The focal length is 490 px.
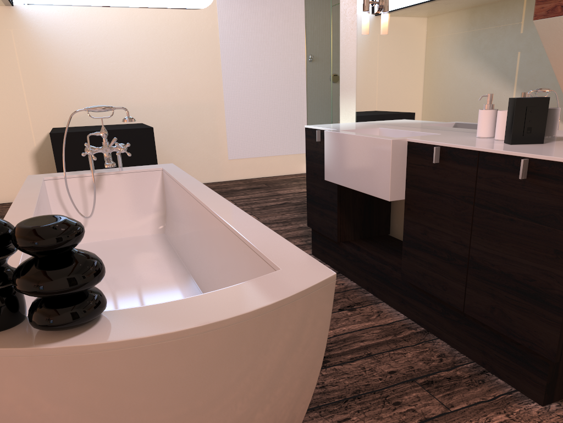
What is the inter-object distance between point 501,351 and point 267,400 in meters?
1.08

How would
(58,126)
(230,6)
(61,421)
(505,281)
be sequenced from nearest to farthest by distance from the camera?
(61,421)
(505,281)
(58,126)
(230,6)

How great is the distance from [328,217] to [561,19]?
1509 mm

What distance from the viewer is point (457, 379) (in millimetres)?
1847

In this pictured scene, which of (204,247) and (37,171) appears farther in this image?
(37,171)

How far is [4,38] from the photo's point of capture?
4.80 metres

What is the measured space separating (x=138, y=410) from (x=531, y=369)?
4.50 feet

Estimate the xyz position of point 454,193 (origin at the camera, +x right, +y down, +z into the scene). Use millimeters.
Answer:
(660, -145, 1858)

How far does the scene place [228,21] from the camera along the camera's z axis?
219 inches

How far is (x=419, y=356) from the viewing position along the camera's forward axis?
2008 millimetres

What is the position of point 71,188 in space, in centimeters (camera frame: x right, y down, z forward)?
(-115, -23, 266)

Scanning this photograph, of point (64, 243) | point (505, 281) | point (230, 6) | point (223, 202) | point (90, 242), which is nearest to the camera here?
point (64, 243)

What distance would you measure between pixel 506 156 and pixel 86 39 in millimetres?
4771

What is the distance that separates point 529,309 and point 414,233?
619 millimetres

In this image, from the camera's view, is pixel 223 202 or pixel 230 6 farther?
pixel 230 6

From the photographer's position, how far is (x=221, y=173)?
5.99 metres

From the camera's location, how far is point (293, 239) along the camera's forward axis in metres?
3.59

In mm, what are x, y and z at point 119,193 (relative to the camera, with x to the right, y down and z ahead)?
(-914, -211, 2750)

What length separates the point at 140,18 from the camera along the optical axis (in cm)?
522

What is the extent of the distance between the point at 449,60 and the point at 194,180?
1.34 metres

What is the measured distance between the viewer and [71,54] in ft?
16.6

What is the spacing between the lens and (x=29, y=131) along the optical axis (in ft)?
16.7

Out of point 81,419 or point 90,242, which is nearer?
point 81,419
